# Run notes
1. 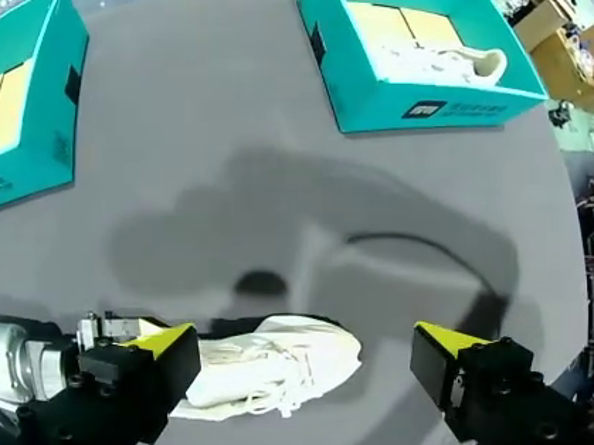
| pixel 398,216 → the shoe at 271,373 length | 27.5 cm |
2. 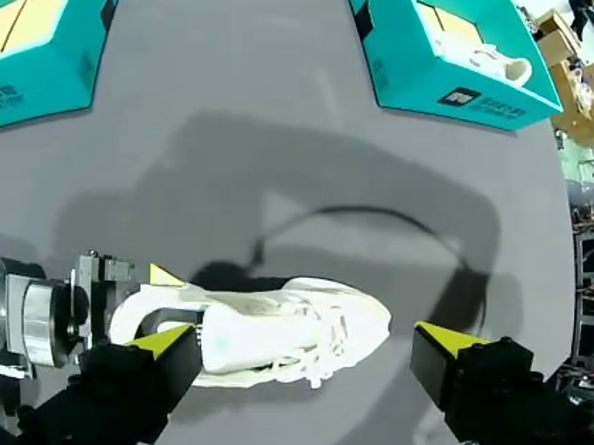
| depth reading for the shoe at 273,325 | 24.5 cm |
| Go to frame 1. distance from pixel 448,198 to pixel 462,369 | 42.2 cm |
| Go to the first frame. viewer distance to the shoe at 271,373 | 27.9 cm |
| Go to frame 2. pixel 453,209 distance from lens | 42.2 cm |
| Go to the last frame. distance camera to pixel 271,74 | 36.7 cm |
